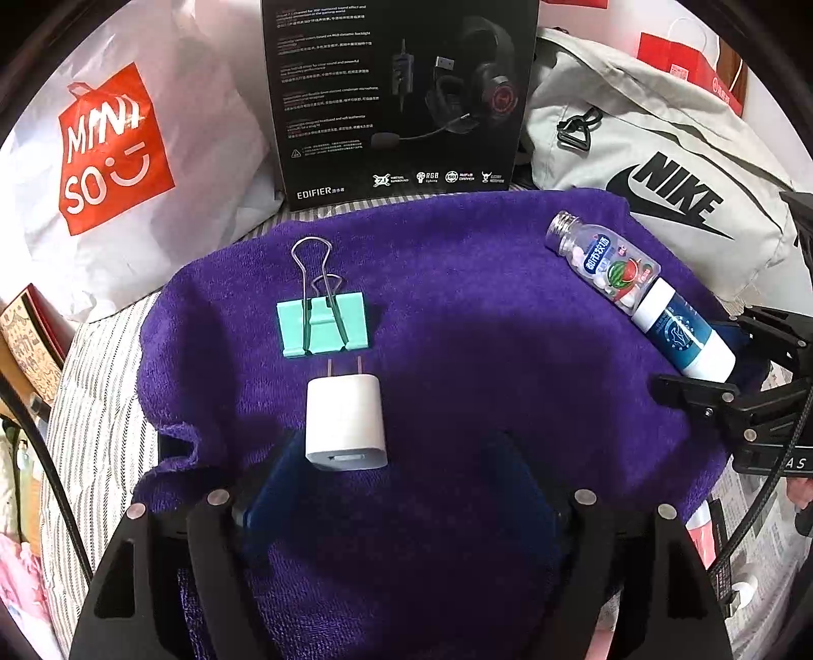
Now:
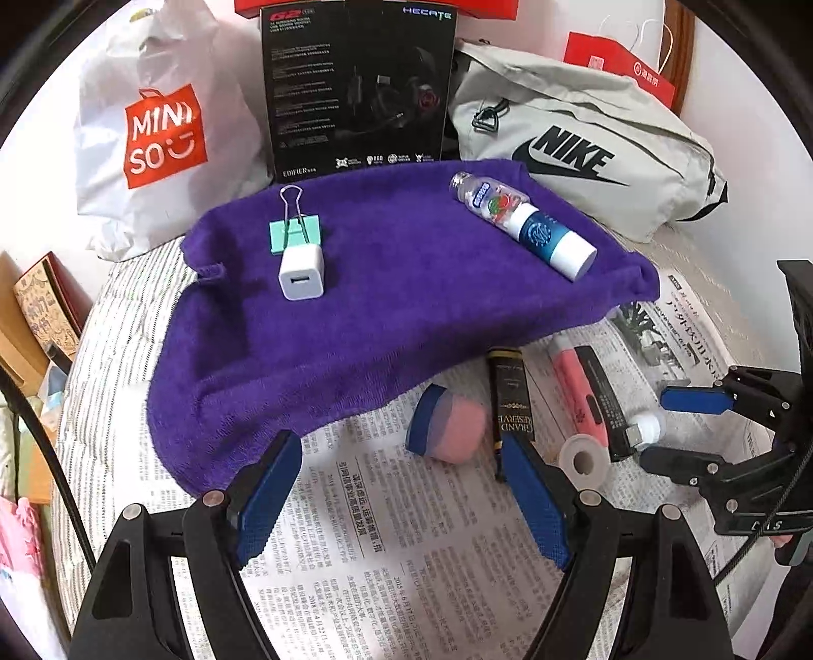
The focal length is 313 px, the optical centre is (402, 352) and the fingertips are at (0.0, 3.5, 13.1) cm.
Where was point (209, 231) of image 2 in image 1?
[178, 318]
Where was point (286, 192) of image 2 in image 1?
[304, 247]
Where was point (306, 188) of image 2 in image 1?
[337, 231]
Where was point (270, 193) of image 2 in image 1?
[277, 240]
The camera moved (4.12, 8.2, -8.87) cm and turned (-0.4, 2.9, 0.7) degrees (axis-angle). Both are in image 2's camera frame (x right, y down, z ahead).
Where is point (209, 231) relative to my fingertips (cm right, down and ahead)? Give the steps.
Same point in image 1: (178, 318)
Lens distortion: too large to triangulate
Depth by eye ≈ 20.5 cm
Right of the camera ≈ -15.7 cm
Down from the camera ≈ -9.9 cm
Offset = (right, down, depth) − fingertips = (-15.7, -9.9, 20.5) − (0.0, 3.5, 13.1) = (-15.7, -13.4, 7.4) cm
Between the fingers? no
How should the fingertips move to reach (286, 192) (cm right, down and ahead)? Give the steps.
Same point in image 1: (304, 247)
Lens distortion: too large to triangulate
Depth by eye ≈ 22.2 cm
Right of the camera ≈ -9.6 cm
Down from the camera ≈ -13.4 cm
Offset = (right, down, depth) − fingertips = (-9.6, -13.4, 22.2) − (0.0, 3.5, 13.1) = (-9.6, -16.9, 9.1) cm
Between the fingers? no
